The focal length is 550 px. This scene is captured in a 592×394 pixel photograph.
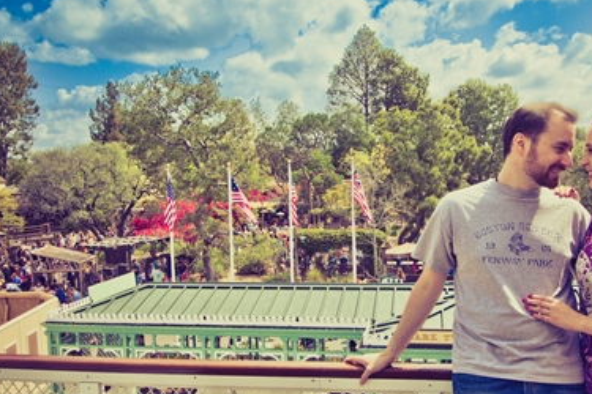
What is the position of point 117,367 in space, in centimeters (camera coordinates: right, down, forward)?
(-74, 72, 234)

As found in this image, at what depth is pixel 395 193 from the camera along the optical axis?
2868cm

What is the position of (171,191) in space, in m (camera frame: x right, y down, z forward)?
(-4.01, -0.13, 18.50)

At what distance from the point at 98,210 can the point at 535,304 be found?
115 ft

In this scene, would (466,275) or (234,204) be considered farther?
(234,204)

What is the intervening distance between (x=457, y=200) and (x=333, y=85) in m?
46.8

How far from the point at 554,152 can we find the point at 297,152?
49.9m

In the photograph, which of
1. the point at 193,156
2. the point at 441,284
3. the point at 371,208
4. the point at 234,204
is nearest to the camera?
the point at 441,284

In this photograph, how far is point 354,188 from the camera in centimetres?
1838

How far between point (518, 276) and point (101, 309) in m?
10.1

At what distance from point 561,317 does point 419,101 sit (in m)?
31.9

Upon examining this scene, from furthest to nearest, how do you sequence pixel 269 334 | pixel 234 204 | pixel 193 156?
pixel 193 156 > pixel 234 204 > pixel 269 334

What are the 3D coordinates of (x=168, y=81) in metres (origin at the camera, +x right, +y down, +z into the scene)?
(-5.23, -4.78, 23.83)

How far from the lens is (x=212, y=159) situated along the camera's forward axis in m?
23.4

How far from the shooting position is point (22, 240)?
32422 mm

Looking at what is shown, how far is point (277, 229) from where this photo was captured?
111ft

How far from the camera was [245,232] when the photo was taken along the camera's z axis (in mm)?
26179

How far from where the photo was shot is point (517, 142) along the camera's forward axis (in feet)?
5.77

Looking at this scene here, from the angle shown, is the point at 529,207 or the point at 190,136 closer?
the point at 529,207

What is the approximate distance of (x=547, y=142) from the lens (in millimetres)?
1692

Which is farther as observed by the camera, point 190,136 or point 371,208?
point 371,208

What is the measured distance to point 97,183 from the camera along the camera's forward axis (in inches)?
1378

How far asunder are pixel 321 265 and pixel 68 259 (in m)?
11.9
